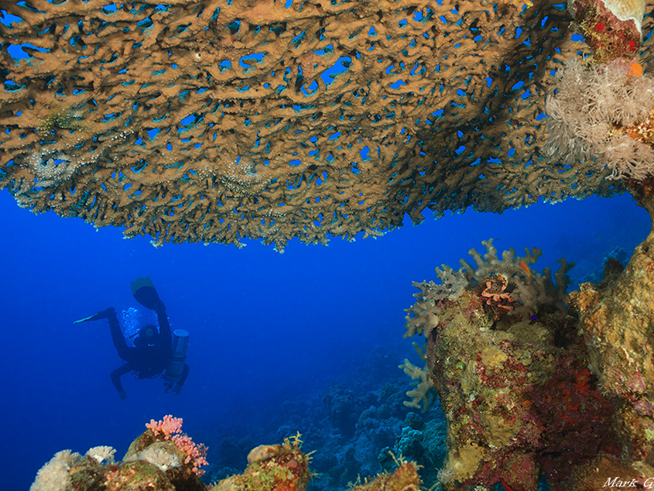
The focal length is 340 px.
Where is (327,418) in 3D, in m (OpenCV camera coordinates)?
(0.07, 9.69, 18.87)

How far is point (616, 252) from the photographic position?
14.2 metres

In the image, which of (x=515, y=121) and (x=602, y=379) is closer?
(x=602, y=379)

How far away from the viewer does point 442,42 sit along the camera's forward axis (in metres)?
3.65

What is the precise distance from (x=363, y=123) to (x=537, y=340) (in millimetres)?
3390

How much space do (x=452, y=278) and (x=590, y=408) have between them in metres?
2.03

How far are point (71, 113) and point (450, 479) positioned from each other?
5.54 m

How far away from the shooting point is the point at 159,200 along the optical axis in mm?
4961

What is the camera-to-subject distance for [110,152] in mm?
4172

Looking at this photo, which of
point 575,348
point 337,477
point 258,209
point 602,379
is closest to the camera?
point 602,379

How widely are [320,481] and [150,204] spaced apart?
11.7m

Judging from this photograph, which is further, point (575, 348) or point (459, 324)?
point (459, 324)

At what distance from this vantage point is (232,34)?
328 cm

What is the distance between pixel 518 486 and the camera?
348cm

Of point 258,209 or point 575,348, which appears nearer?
point 575,348

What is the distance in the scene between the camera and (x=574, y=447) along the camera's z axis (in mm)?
3205

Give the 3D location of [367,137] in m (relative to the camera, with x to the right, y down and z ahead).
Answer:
(0.59, -1.55, 4.84)

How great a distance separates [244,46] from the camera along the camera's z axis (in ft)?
10.8

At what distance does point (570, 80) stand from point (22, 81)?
478cm

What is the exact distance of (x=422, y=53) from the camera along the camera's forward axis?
3.69 m

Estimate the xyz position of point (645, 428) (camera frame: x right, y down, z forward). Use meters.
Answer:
(2.34, 1.34, 2.40)

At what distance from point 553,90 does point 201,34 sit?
4079mm

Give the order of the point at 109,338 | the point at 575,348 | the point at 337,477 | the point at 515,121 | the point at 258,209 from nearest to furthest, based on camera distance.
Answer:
the point at 575,348 → the point at 515,121 → the point at 258,209 → the point at 337,477 → the point at 109,338
